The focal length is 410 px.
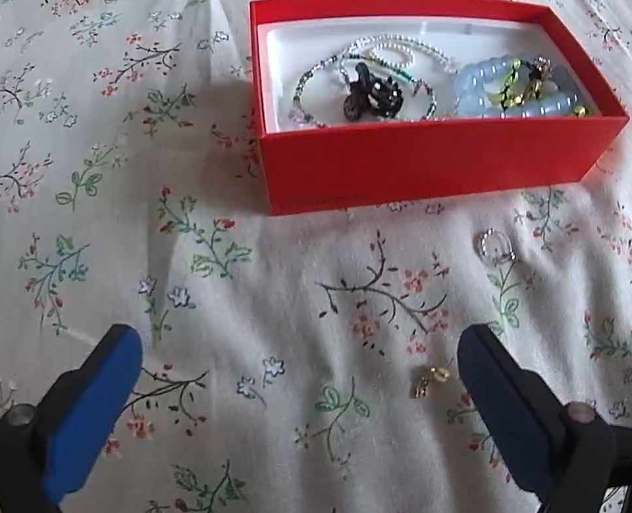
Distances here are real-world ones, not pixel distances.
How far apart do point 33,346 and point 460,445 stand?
7.63 inches

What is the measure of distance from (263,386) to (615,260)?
7.33 inches

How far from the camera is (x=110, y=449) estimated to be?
0.14m

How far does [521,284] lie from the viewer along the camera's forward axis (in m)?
0.17

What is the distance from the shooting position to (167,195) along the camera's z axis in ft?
0.59

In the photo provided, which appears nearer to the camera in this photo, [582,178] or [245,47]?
[582,178]

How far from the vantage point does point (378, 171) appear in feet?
0.54

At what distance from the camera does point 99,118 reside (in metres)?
0.20

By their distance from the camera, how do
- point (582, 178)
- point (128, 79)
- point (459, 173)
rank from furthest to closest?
point (128, 79) > point (582, 178) > point (459, 173)

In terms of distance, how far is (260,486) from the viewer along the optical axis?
0.14 metres

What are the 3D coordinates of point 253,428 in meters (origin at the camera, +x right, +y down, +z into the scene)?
(-0.024, 0.068, 0.148)

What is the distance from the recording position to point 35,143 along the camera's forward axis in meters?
0.20

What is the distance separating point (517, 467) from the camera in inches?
2.94

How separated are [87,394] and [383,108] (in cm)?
14.5

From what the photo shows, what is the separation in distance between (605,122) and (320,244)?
15.0cm

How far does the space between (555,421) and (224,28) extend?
266 millimetres

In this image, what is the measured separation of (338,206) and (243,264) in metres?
0.05

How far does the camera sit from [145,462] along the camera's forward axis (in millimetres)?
139

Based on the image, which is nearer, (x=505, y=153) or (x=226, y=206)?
(x=505, y=153)

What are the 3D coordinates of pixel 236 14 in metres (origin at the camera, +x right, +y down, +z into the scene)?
(-0.053, -0.164, 0.235)

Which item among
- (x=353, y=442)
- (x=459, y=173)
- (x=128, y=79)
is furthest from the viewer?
(x=128, y=79)

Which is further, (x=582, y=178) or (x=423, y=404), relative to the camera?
(x=582, y=178)

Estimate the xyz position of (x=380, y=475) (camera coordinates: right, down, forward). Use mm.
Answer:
(26, 87, 142)
